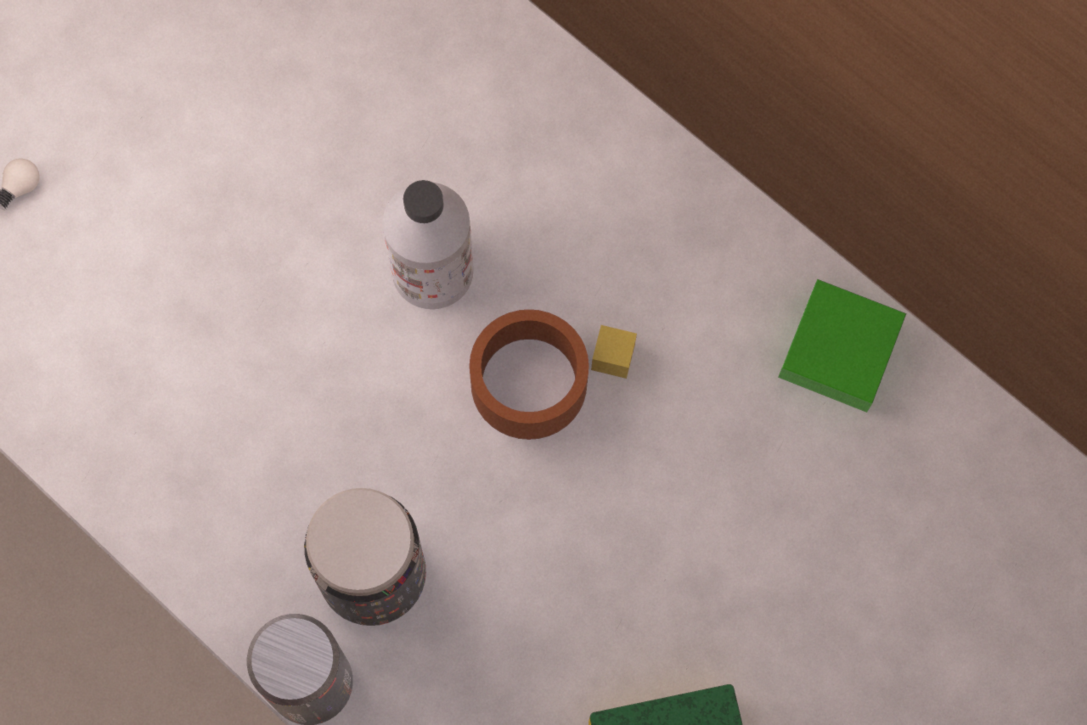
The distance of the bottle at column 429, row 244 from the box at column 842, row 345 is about 0.35 m.
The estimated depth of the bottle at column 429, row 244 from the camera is 1.43 m.
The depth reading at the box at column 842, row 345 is 1.51 m.
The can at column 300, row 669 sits 1.33 m from the camera.
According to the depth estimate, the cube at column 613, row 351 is 1.51 m from the camera.
